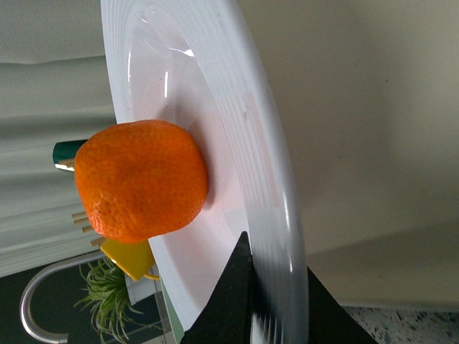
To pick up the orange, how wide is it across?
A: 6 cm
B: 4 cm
A
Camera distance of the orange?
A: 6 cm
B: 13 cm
B
